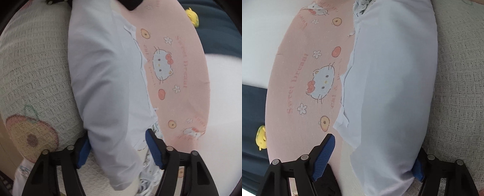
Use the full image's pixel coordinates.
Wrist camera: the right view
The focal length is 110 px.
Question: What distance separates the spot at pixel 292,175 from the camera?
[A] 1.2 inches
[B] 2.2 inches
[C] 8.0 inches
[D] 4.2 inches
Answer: [B] 2.2 inches

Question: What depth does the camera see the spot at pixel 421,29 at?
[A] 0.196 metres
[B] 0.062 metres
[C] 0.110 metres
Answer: [B] 0.062 metres

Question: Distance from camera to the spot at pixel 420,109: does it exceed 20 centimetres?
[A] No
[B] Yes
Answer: [A] No

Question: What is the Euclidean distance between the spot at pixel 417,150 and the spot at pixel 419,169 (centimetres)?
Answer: 1.6 centimetres

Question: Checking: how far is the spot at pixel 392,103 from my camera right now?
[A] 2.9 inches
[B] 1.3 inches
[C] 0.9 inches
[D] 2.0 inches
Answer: [A] 2.9 inches

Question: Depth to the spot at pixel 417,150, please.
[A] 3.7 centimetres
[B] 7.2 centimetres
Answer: [B] 7.2 centimetres

